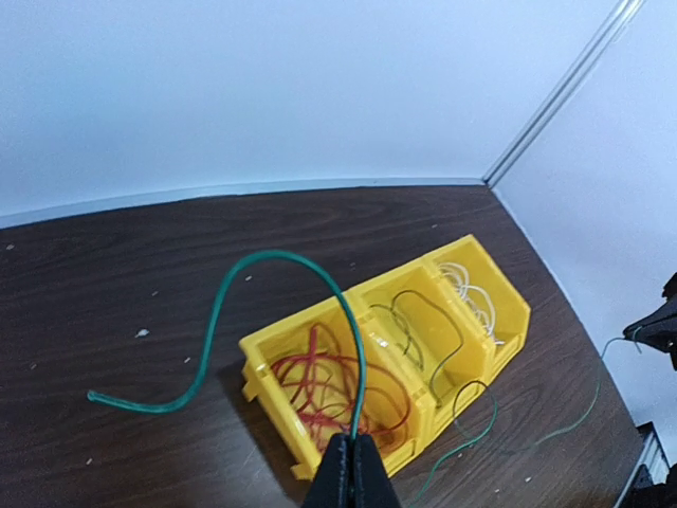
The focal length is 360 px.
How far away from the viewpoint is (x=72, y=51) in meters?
0.229

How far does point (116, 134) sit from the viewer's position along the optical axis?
335mm

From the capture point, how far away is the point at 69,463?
217mm

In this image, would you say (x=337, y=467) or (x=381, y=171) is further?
(x=381, y=171)

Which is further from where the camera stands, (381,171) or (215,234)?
(381,171)

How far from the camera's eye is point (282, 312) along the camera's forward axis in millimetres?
397

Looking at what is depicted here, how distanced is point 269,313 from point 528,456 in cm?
39.8

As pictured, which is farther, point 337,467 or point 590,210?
point 590,210

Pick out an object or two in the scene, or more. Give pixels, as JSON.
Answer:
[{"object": "green cable", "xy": [277, 255]}]

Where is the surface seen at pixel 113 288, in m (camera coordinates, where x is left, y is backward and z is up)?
(0.254, -0.329, -0.025)

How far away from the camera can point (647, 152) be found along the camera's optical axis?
499mm

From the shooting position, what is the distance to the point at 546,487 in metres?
0.378

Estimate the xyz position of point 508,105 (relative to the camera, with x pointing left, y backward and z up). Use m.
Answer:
(-0.318, -0.607, 0.316)

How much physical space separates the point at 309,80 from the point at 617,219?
641mm

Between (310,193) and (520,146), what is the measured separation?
1.721ft

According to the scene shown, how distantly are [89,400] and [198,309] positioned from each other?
15.3 cm

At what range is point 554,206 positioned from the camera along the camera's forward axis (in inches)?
27.58

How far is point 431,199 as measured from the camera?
646mm
